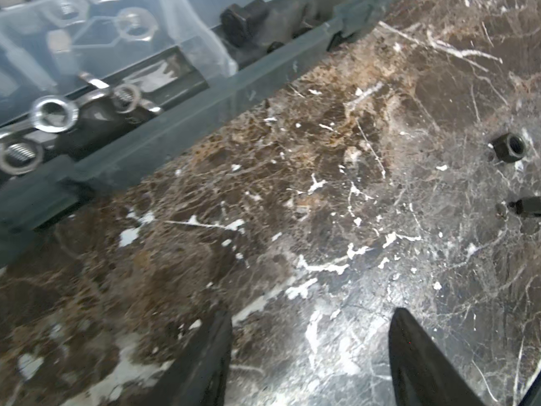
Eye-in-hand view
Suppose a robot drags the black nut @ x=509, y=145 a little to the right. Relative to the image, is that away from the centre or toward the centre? away from the centre
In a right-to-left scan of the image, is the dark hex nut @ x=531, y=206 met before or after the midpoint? before
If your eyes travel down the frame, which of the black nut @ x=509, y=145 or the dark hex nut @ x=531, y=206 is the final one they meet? the dark hex nut
